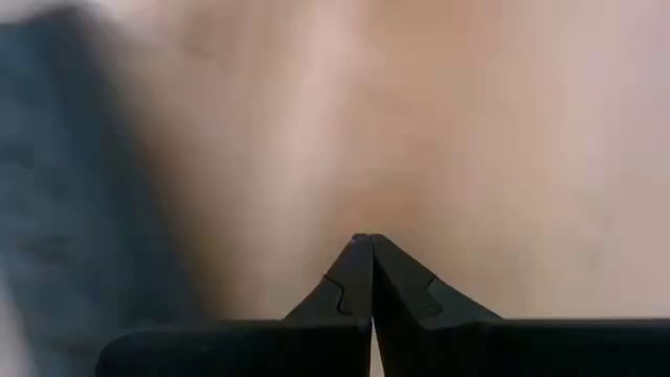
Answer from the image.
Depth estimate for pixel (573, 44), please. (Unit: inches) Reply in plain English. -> Its depth is about 4 inches.
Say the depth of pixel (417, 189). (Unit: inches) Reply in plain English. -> 4 inches from the camera.
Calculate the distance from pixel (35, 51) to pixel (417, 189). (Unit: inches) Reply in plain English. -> roughly 5 inches
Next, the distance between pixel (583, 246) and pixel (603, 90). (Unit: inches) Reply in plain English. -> My estimate is 2 inches.
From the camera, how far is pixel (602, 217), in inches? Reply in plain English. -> Roughly 4 inches.
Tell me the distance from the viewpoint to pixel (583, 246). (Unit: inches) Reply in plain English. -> About 4 inches.
